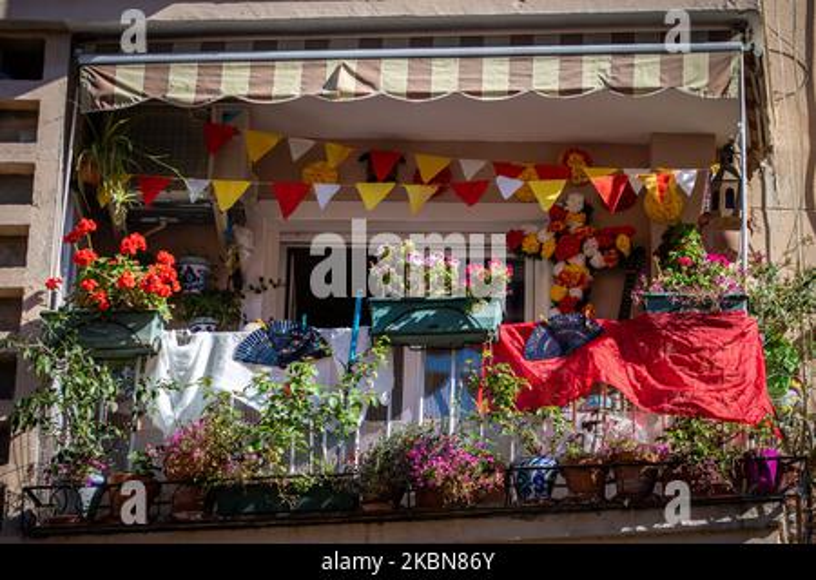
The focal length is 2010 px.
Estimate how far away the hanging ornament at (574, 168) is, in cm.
1528.9
